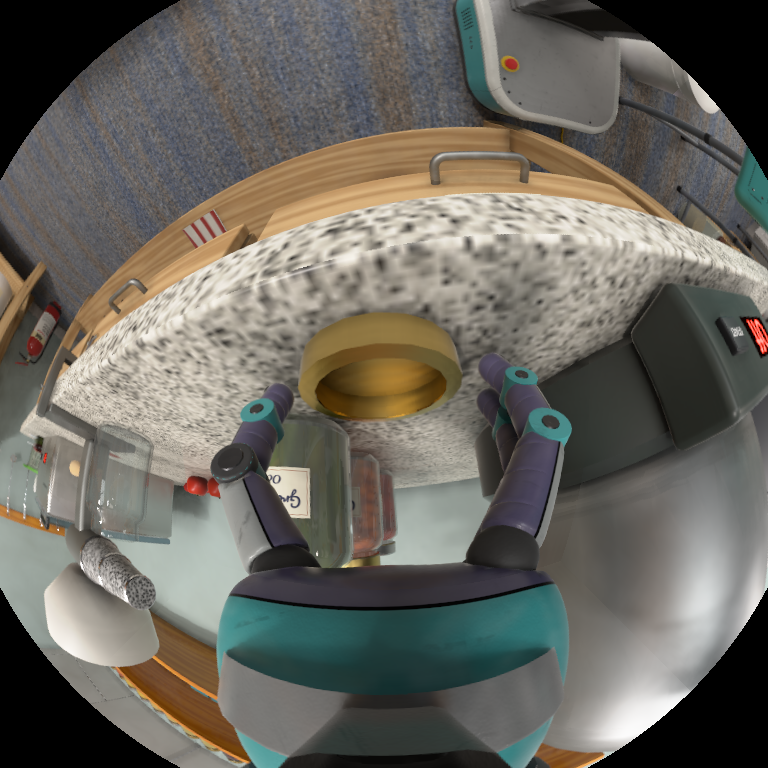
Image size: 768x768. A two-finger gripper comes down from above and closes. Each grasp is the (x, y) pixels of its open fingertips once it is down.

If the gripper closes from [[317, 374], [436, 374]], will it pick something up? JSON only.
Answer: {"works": false, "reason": "too_narrow"}

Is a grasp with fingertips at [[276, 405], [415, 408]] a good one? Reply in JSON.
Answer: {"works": false, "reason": "slips"}

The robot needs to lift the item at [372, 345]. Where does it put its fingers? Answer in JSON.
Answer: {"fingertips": [[284, 378], [472, 365]]}

